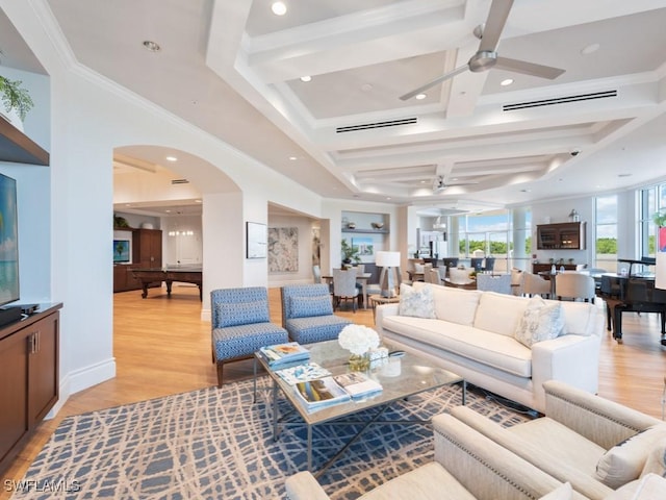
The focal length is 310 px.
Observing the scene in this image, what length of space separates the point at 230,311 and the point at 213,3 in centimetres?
276

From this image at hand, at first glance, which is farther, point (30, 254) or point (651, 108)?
point (651, 108)

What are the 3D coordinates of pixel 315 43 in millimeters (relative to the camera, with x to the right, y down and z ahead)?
(-141, -1701, 2555)

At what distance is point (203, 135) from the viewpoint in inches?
179

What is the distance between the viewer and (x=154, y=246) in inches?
423

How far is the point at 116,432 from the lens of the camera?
90.7 inches

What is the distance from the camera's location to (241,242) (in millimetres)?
5598

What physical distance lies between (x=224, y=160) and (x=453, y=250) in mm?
11355

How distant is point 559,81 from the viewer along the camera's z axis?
11.3 ft

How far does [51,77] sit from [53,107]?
24cm

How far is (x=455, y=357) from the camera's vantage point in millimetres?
3037

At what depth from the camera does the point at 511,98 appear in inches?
147

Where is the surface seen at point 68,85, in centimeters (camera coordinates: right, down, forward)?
(-244, -151, 286)

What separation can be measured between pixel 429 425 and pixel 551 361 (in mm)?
1033

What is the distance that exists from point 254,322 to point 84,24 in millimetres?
3001

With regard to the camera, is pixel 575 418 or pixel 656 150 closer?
pixel 575 418

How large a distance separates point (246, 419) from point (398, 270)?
5.43 m

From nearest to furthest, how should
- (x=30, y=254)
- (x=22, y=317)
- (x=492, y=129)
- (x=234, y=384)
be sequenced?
(x=22, y=317) < (x=30, y=254) < (x=234, y=384) < (x=492, y=129)

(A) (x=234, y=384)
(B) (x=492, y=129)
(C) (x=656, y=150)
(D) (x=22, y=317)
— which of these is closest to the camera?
(D) (x=22, y=317)

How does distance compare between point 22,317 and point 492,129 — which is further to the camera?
point 492,129

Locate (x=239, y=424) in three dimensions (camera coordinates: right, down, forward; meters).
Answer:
(-0.72, 1.35, 2.41)

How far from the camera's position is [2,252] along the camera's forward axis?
6.92 feet

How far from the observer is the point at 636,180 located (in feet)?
24.3
